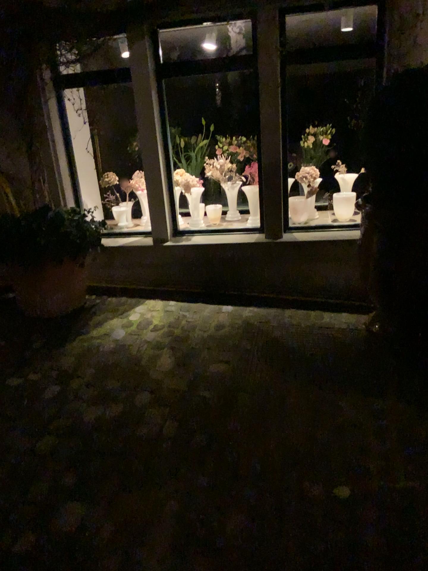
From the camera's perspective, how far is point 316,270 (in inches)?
128

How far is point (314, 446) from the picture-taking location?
1918 millimetres

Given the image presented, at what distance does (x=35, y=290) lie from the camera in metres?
2.96

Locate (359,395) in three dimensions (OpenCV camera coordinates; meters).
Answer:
(0.70, 0.55, 2.26)

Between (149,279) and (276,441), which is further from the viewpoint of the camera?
(149,279)

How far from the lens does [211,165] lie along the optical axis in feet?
12.7

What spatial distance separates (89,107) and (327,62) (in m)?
1.54

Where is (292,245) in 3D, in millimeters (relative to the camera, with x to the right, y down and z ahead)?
(538, -231, 3227)

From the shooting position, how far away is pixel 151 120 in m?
3.16

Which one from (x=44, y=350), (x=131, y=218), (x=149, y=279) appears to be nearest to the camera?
(x=44, y=350)

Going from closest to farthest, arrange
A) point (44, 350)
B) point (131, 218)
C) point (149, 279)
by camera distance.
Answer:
point (44, 350) → point (149, 279) → point (131, 218)

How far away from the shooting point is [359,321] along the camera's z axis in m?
3.00

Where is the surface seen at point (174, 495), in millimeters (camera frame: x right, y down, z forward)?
(-140, 770, 1690)

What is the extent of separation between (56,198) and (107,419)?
6.20ft

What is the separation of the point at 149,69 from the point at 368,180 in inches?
62.7

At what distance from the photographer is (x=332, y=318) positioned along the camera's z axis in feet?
9.98

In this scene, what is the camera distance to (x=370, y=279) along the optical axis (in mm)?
2695

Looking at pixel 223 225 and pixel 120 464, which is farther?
pixel 223 225

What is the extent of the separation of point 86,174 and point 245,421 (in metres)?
2.62

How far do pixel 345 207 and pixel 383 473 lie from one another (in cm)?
214

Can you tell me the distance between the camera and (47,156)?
10.9 ft

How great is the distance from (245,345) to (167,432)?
33.5 inches

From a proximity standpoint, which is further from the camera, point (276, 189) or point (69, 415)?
point (276, 189)
